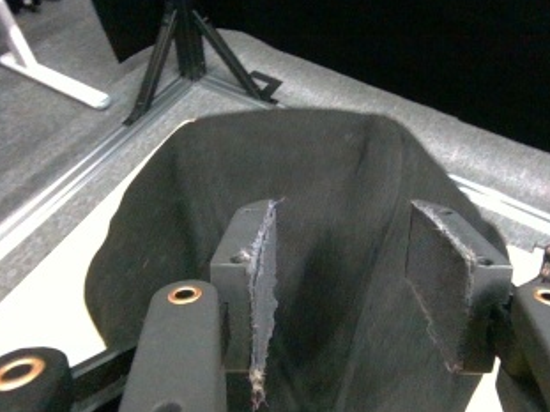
Q1. Range to point <84, 121> (cm)? Tell me briefly.
A1. Depth: 148.2 centimeters.

Q2. Compare the depth of point <282, 29> and point <488, 184>. Which is farther? Tell me briefly.
A2. I'd go with point <282, 29>.

Q3. Which of point <75, 343> or point <45, 251> is the shorter distance from the camera? Tell me briefly.
A3. Point <75, 343> is closest.

Q4. How far away from the viewer does point <25, 262> sit (cm)? Tell me briefly.
A4. It's about 115.3 centimeters away.

Q5. Let me know the depth of point <462, 52>. Answer in cm. Tell me briefly.
A5. I'd say 115.3 centimeters.

Q6. Please compute the straight-line distance between point <45, 251> and point <462, 52>. Answer in cm. Tell me briefly.
A6. 139.9 centimeters or so.

